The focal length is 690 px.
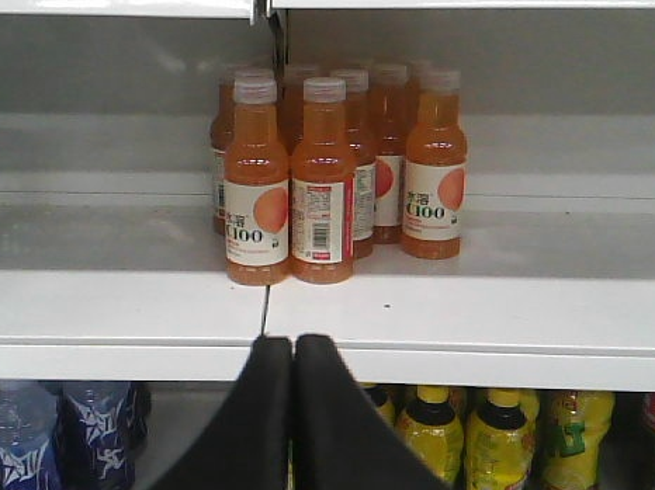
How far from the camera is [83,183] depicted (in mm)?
877

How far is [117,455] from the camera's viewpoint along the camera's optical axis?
31.54 inches

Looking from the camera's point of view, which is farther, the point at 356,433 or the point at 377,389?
the point at 377,389

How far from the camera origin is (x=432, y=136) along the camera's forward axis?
0.711 m

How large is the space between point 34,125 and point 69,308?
0.335 m

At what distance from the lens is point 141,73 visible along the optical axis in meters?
0.835

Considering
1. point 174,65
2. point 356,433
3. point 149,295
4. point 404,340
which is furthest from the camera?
point 174,65

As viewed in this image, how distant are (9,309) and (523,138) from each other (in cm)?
61.5

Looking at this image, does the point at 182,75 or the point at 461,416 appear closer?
the point at 461,416

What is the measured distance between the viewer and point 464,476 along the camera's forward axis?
29.27 inches

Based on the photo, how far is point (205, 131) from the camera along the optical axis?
0.862 metres

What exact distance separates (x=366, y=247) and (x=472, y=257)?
0.116m

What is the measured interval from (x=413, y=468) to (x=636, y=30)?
2.838ft

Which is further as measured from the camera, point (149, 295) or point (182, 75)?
point (182, 75)

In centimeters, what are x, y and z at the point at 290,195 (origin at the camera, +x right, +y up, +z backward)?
(-3.7, 4.7, -67.1)

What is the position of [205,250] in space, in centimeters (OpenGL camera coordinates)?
(-13.4, -0.7, -75.6)

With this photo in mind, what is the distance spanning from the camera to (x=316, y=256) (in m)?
0.673

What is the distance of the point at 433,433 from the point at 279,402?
63.4cm

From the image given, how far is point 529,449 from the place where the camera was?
70.9cm

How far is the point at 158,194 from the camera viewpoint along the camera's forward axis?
34.72 inches

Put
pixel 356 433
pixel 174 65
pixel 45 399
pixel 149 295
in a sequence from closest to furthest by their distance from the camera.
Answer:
pixel 356 433, pixel 149 295, pixel 45 399, pixel 174 65

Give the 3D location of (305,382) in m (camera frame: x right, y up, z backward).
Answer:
(-0.003, -0.019, -0.099)

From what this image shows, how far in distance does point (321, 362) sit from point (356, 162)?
0.585 metres
